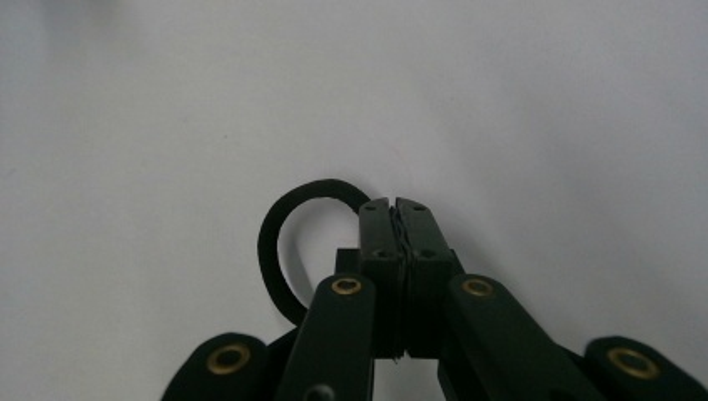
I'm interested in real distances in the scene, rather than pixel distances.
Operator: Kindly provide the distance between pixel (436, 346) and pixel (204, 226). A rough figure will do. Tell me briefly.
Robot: It's about 0.10 meters.
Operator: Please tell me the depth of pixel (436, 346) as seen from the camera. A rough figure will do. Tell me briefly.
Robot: 0.08 meters, roughly.
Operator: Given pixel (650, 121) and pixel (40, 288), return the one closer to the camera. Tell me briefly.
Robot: Pixel (650, 121) is nearer the lens.
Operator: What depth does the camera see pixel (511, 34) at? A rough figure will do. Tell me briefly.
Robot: 0.14 meters or so.
